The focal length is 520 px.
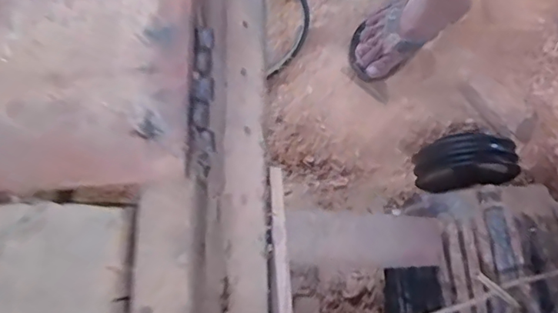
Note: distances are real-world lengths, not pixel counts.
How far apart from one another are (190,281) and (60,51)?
198 millimetres

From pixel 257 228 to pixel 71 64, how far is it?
0.731 feet

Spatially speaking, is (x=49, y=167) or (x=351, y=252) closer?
(x=49, y=167)

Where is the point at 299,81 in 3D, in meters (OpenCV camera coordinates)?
(0.041, -0.144, 0.962)

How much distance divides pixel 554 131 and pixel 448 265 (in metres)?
0.38

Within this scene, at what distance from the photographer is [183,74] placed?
0.39 metres

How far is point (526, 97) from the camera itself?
0.85 meters

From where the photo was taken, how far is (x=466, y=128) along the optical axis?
0.87m

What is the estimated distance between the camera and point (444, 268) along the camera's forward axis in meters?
0.61

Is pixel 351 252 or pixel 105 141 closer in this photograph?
pixel 105 141

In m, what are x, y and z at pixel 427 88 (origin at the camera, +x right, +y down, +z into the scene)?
(0.272, -0.125, 0.911)

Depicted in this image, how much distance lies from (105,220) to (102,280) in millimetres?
39

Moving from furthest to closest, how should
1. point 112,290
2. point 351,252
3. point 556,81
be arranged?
point 556,81
point 351,252
point 112,290

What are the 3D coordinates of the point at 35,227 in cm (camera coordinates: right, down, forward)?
(-16.6, 4.7, 38.5)

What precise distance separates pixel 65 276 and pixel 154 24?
0.615 feet

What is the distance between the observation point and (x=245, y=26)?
1.768ft

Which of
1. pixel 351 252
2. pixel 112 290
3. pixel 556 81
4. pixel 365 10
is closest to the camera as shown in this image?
pixel 112 290

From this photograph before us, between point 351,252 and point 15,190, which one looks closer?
point 15,190

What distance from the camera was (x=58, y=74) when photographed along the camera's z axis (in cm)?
40.0

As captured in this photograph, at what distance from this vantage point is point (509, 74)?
870 millimetres

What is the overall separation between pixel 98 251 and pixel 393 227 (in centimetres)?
33.2

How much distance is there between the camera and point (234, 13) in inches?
20.92

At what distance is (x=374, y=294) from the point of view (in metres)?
0.78
